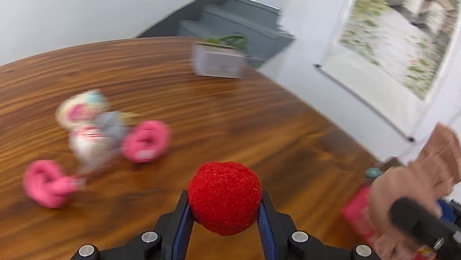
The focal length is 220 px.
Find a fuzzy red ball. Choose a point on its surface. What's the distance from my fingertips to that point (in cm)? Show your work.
Where the fingertips would meet: at (225, 196), depth: about 13.1 cm
Fuzzy red ball: at (224, 192), depth: about 10.3 cm
Forward = object depth - fingertip depth = 10.3 - 13.1 = -2.8 cm
Right of the fingertips: about 0.0 cm
Down from the fingertips: about -1.0 cm
Total distance = sqrt(forward^2 + right^2 + down^2) = sqrt((-2.8)^2 + 0.0^2 + (-1.0)^2) = 3.0 cm
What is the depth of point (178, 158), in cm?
26.8
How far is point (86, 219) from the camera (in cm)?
17.0
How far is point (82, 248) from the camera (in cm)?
6.5
